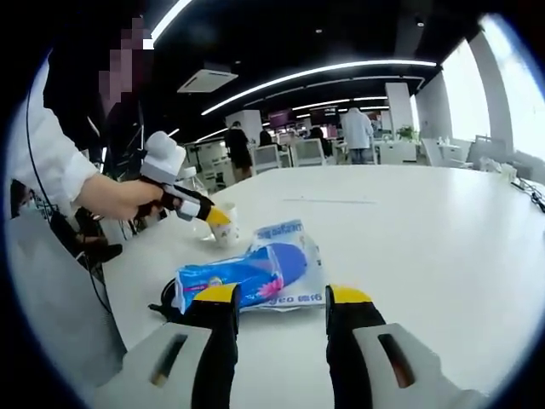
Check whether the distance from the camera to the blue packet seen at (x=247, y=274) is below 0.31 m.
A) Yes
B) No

A

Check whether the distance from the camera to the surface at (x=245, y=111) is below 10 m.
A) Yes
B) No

A

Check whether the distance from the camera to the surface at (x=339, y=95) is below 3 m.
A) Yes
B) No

B

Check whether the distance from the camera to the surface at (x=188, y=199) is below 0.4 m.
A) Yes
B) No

A

